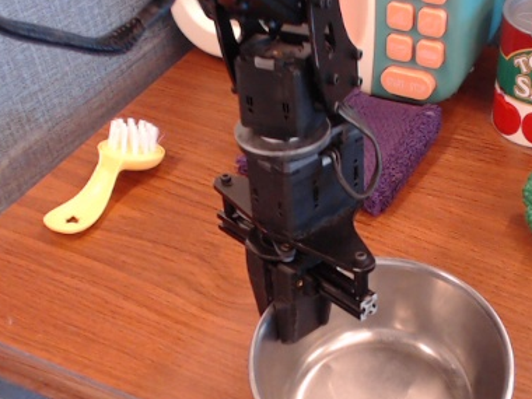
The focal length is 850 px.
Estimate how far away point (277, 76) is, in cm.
32.6
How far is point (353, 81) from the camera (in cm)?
35.5
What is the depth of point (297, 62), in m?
0.322
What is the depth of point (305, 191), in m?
0.358
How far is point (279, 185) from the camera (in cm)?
35.3
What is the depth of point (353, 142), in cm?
36.6
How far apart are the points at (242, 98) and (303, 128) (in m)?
0.027
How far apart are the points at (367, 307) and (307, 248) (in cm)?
3.6
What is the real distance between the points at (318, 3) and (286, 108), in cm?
4.5
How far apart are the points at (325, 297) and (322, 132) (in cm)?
7.3
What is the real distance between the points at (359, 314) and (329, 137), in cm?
7.5
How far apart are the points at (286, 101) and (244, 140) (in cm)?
2.5
